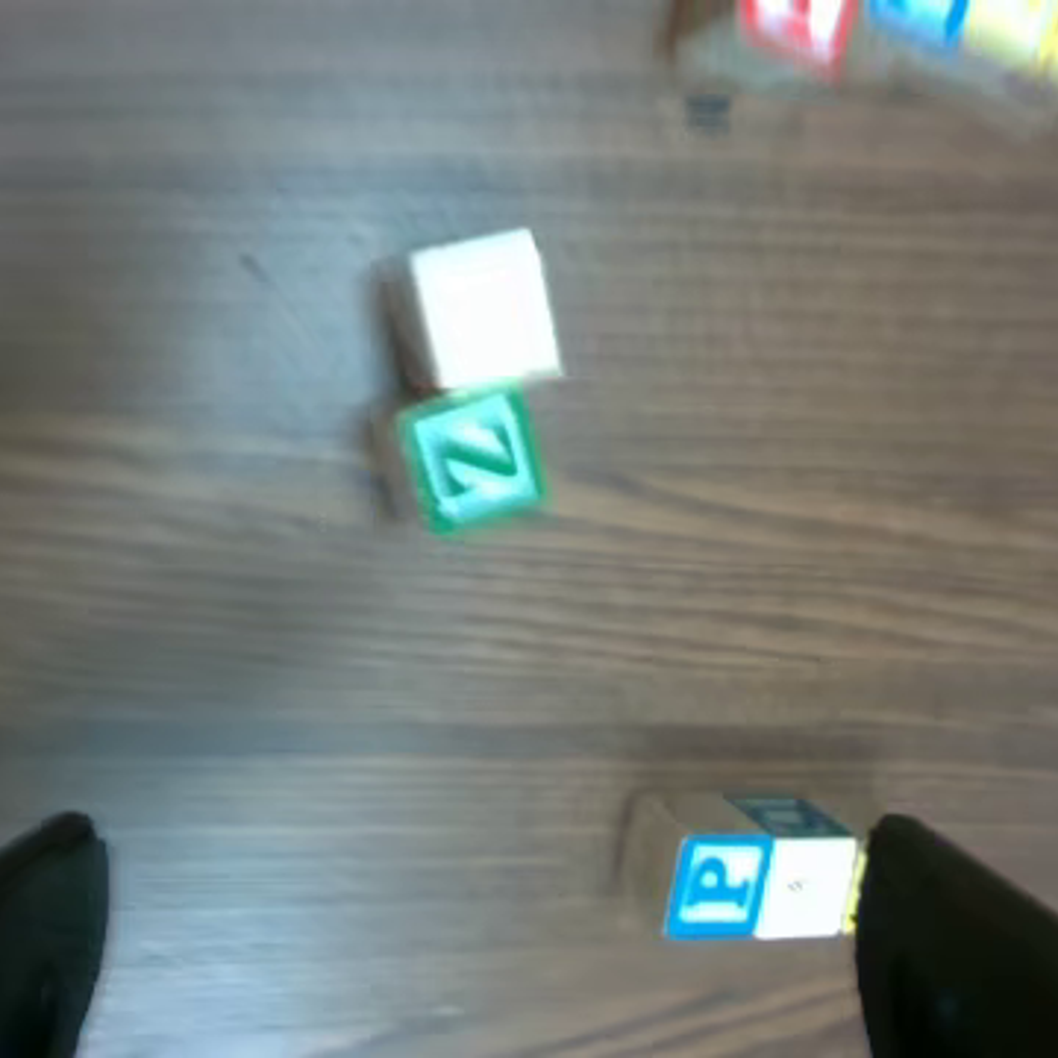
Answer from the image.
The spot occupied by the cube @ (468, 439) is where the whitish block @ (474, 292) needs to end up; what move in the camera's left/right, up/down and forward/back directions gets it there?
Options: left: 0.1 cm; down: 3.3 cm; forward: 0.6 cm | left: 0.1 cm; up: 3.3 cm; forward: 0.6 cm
left: 0.1 cm; down: 3.3 cm; forward: 0.6 cm
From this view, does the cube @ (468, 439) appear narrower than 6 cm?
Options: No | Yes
Yes
